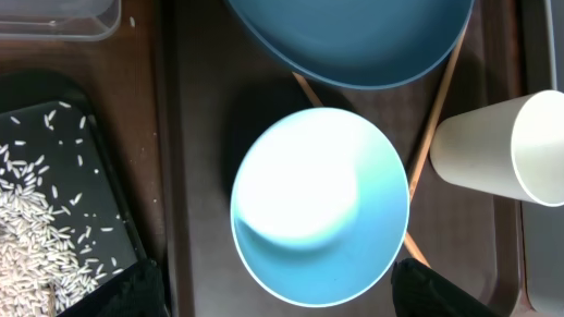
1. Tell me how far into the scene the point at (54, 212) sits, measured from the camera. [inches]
About 8.0 in
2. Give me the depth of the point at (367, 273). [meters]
About 0.226 m
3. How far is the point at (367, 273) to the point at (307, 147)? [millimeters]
About 91 mm
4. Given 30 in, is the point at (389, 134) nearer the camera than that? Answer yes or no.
Yes
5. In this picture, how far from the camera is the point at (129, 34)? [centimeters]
About 21.7 cm
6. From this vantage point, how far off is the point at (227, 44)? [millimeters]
About 239 mm
